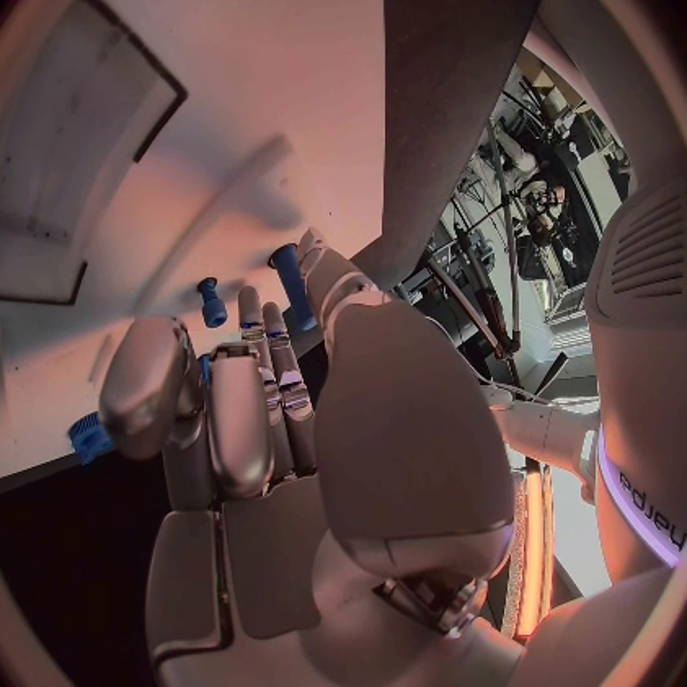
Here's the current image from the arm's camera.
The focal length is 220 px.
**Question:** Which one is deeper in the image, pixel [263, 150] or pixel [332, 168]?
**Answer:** pixel [332, 168]

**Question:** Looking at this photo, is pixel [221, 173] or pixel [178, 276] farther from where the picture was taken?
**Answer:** pixel [178, 276]

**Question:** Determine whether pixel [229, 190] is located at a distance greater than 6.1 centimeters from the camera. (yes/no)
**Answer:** yes

